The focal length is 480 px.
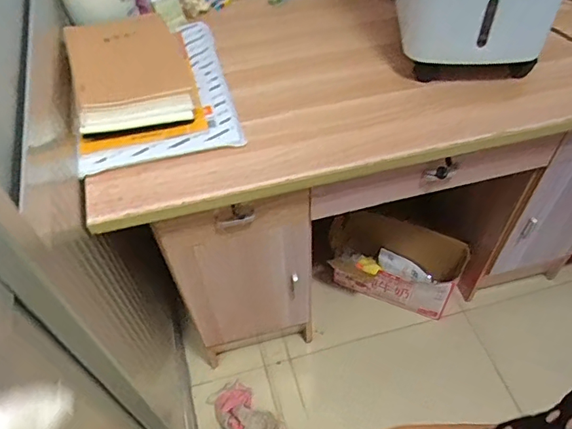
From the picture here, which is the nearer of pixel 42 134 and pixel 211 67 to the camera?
pixel 42 134

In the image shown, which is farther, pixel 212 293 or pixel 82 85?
pixel 212 293

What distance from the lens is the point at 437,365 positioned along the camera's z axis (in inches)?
53.25

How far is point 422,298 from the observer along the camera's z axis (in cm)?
132.1

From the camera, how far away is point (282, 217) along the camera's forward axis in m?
0.897

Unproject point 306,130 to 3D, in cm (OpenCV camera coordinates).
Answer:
(3.7, -15.0, 89.1)

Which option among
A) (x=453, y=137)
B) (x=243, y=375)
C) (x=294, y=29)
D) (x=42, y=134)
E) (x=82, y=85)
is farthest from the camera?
(x=243, y=375)

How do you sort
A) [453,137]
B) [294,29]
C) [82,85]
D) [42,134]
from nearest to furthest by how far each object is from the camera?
[42,134] → [82,85] → [453,137] → [294,29]

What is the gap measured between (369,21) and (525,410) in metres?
1.077

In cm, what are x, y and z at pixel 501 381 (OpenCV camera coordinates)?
(61.7, 47.7, 130.4)

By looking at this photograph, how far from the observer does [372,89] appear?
104.1 centimetres

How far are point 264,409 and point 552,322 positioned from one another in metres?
0.852

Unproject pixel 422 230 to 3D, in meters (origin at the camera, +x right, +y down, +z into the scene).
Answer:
(0.392, 0.048, 1.370)

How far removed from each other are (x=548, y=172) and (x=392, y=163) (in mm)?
414

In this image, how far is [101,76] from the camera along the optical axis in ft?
2.795

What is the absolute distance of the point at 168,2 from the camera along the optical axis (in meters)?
1.074

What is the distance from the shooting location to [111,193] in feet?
2.524

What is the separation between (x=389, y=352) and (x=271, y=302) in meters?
0.460

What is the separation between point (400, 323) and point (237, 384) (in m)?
0.513

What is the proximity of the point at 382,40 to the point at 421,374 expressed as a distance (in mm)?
925

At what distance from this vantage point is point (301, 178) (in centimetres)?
76.2

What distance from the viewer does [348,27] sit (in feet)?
3.507

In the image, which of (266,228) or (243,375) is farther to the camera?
(243,375)
